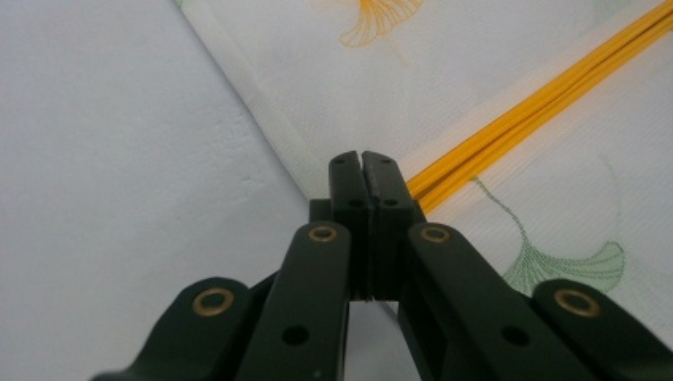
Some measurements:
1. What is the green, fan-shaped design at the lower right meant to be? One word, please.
Leaf
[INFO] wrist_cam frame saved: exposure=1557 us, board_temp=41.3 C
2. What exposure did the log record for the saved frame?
The log recorded an exposure of 1557 us.
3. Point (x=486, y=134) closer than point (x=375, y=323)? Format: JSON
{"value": false}
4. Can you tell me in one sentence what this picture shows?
A black two-jaw gripper is over a white patterned fabric item with a bright orange strip along it, lying on a plain pale surface.
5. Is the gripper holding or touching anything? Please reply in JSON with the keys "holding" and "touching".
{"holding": null, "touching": "unclear"}
